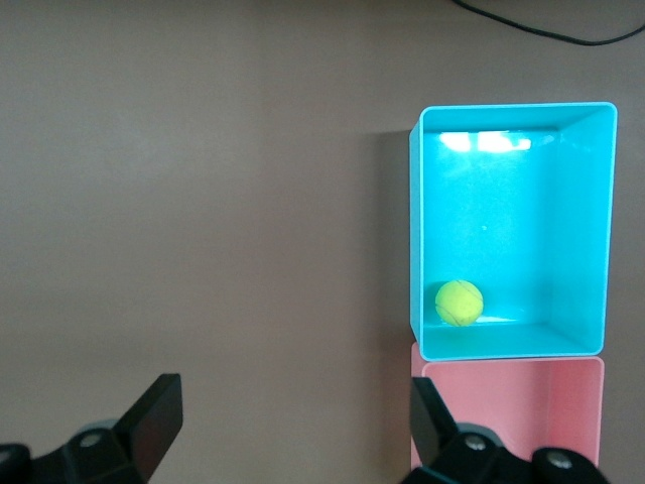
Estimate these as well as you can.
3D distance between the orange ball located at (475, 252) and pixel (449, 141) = not in view
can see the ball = yes
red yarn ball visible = no
